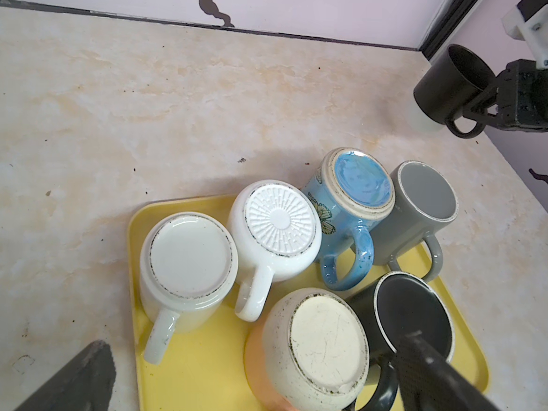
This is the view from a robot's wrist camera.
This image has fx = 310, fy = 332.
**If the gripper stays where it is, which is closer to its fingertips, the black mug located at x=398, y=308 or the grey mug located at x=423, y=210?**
the black mug

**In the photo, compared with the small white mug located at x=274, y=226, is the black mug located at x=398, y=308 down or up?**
down

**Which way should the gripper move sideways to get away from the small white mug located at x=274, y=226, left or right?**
left

